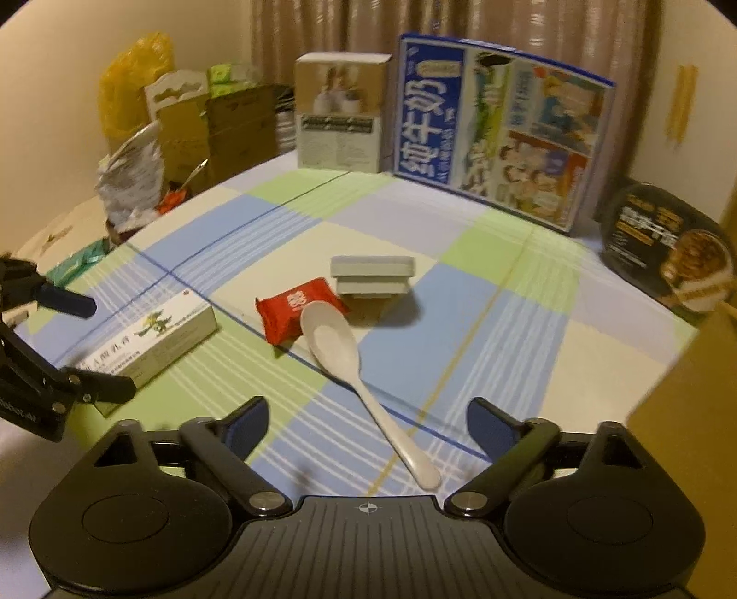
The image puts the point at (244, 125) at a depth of 40.3 inches.
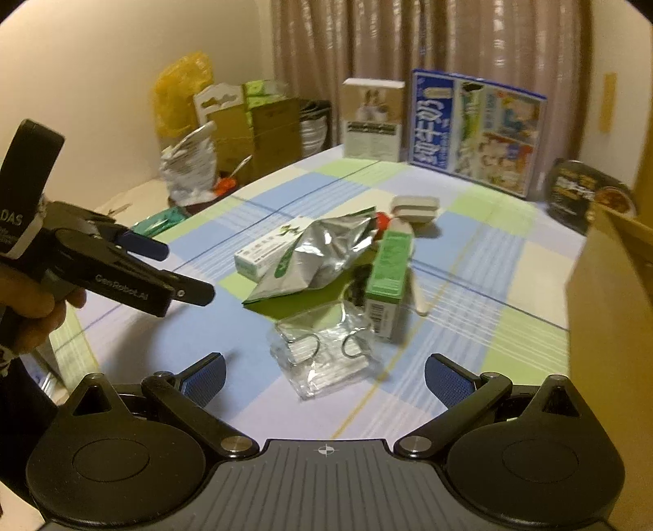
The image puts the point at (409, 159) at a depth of 24.9 inches.
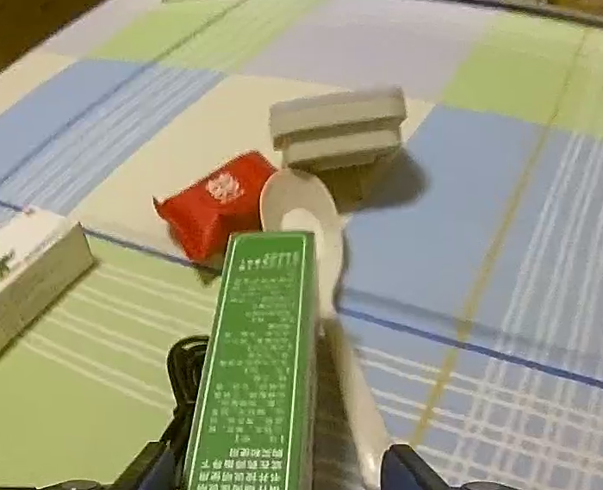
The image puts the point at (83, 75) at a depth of 18.4 inches.
